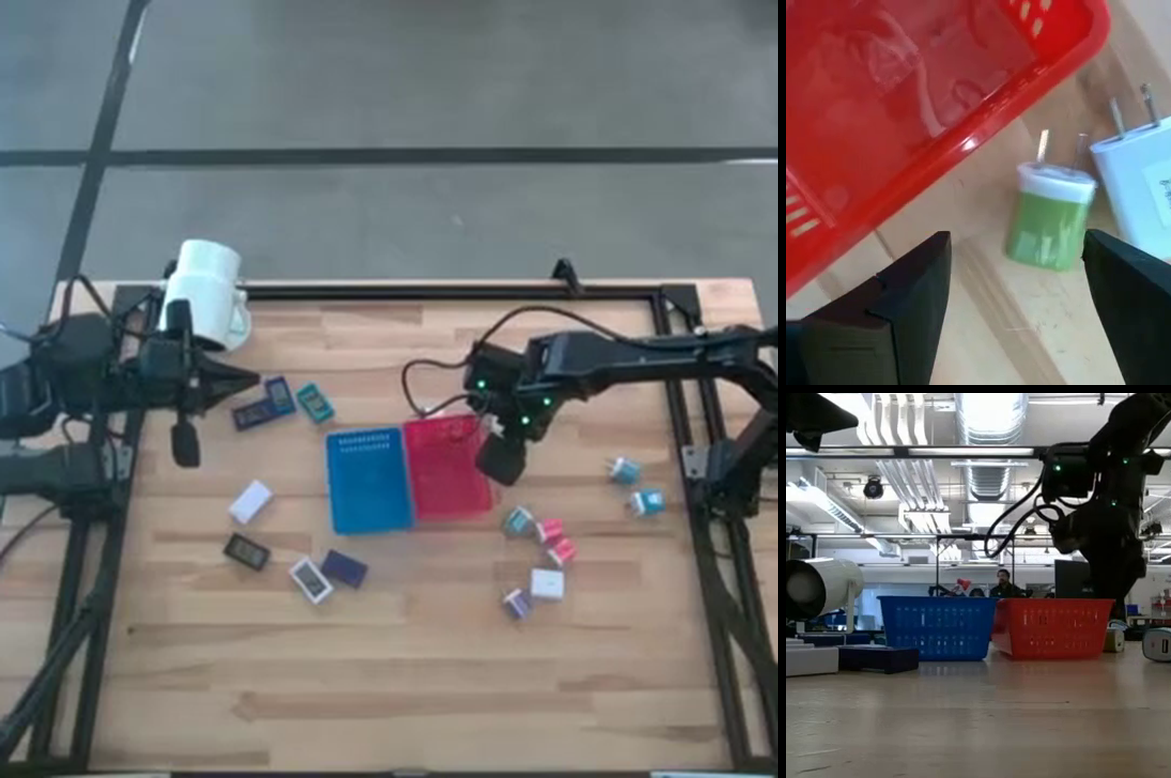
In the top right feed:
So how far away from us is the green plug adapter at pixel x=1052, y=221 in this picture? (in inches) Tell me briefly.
I'd say 5.3 inches.
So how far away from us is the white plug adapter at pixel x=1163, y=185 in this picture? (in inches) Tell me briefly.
I'd say 5.0 inches.
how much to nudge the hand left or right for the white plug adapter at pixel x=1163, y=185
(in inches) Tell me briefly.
Around 2.0 inches right.
